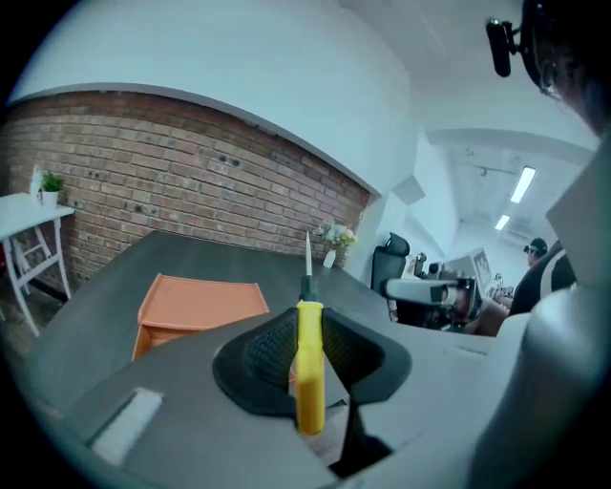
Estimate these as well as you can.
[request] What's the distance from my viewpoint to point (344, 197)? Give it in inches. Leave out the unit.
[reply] 40.9
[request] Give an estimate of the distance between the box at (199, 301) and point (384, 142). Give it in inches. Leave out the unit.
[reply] 52.6
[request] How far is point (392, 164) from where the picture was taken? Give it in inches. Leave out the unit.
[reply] 38.9
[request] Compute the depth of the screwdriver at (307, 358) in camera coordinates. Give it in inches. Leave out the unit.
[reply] 3.4
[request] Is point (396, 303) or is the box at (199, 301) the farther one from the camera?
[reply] box at (199, 301)
